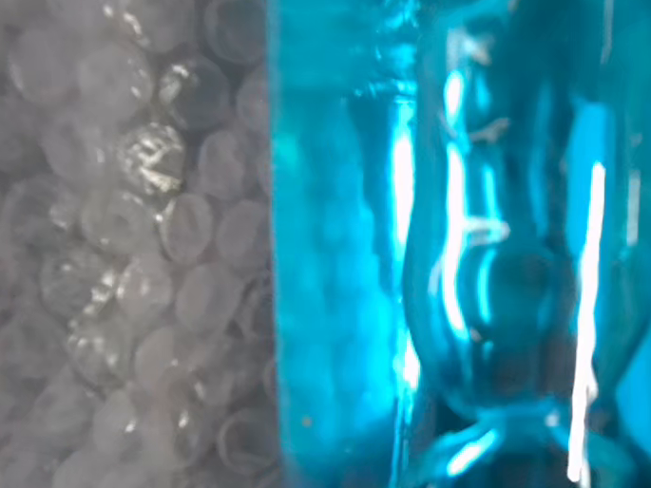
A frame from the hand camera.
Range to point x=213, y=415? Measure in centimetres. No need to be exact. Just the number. 11
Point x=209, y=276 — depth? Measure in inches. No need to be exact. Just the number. 4
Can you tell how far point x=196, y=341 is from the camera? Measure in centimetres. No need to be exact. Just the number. 11
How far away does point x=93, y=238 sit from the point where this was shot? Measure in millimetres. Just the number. 106
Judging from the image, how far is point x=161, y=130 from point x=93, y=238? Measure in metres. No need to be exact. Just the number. 0.02
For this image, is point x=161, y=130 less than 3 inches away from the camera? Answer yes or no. no
